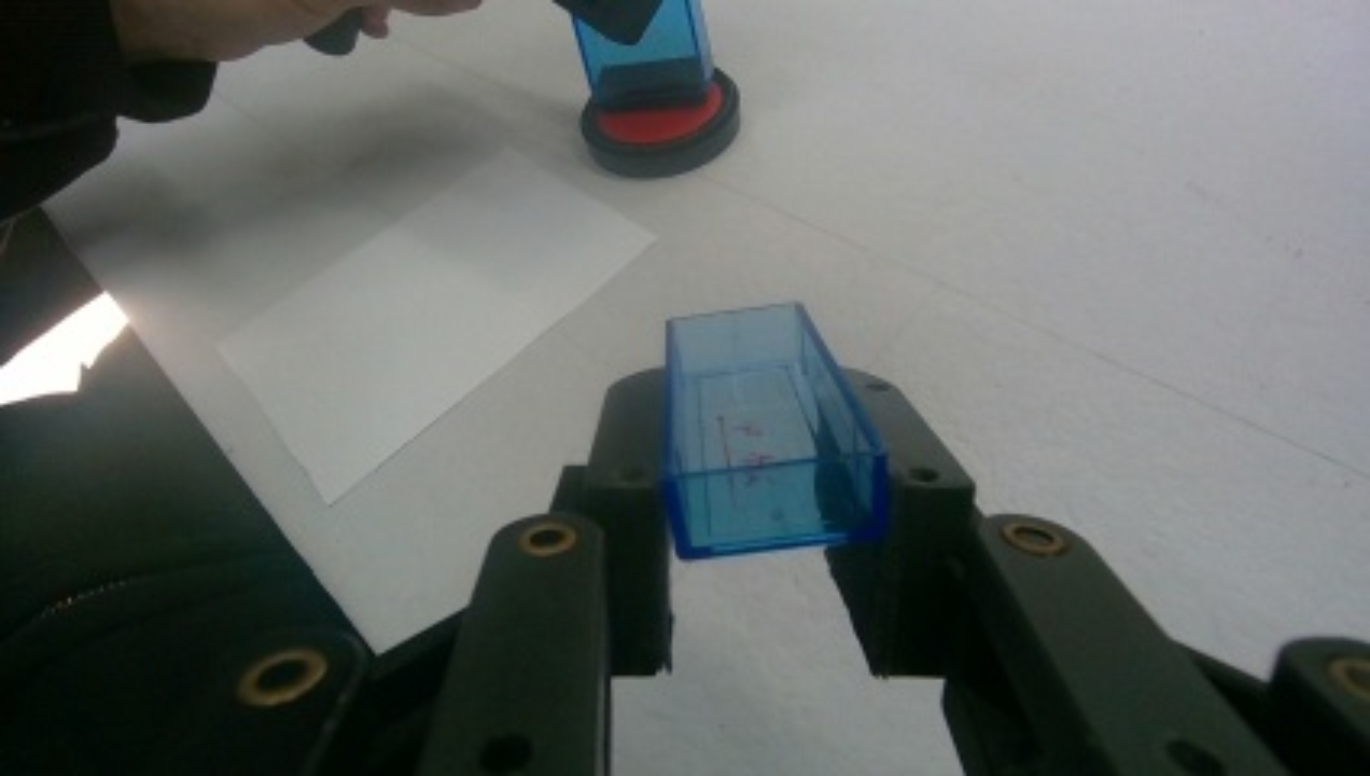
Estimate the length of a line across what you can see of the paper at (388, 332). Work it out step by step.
Physical size: about 14.4 cm
Edge pixels: (276, 423), (568, 188)
Size in pixels = sqrt((568 - 276)^2 + (423 - 188)^2) = 375 px
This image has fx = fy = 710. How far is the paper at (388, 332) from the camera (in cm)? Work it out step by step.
Distance = focal length * physical size / size in pixels = 710 * 14.4 / 375 = 27.3 cm
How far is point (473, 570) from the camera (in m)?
0.202
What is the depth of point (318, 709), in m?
0.052
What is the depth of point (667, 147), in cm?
28.4
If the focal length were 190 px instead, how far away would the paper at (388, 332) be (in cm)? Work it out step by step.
Distance = focal length * physical size / size in pixels = 190 * 14.4 / 375 = 7.3 cm
